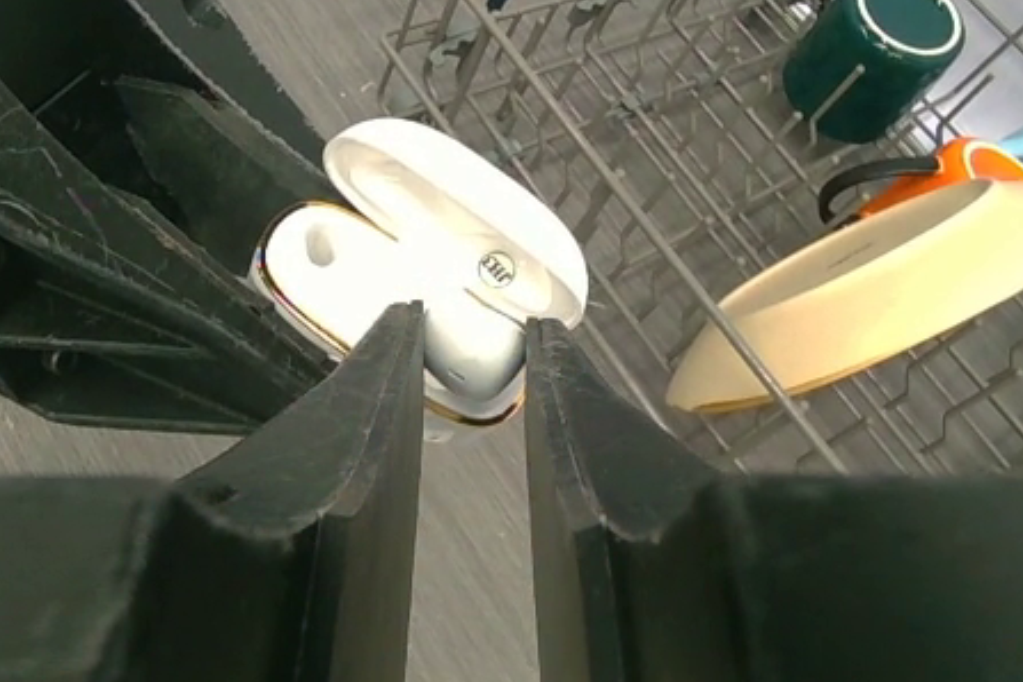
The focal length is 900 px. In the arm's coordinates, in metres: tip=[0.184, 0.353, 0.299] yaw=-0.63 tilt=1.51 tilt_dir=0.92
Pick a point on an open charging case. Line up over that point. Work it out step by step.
Open charging case: at (451, 234)
Going straight down, the gripper lands at: (283, 653)
Gap right in the picture ≈ -0.005 m (measured parallel to the ground, though from here the point appears right of the landing spot)
Gap up in the picture ≈ 0.020 m
Picture right, in the arm's axes = (cos(yaw), sin(yaw)) = (cos(-0.63), sin(-0.63)) = (0.808, -0.589)
Picture up, in the arm's axes = (-sin(yaw), cos(yaw)) = (0.589, 0.808)
Move = gap right * picture right + gap up * picture up = -0.005 * (0.808, -0.589) + 0.020 * (0.589, 0.808) = (0.008, 0.019) m
Goal = tip + move = (0.184, 0.353) + (0.008, 0.019) = (0.192, 0.372) m
Length of the move = sqrt(0.008^2 + 0.019^2) = 0.021 m
Lined up before the move (within 0.02 m)? 0.021 >= 0.02, so no
